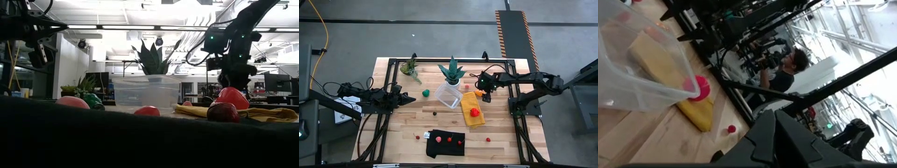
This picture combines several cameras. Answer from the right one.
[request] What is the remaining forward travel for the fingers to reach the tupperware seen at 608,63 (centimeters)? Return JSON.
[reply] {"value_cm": 9.0}
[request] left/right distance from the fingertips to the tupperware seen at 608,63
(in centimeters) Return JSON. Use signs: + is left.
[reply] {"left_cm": 14.8}
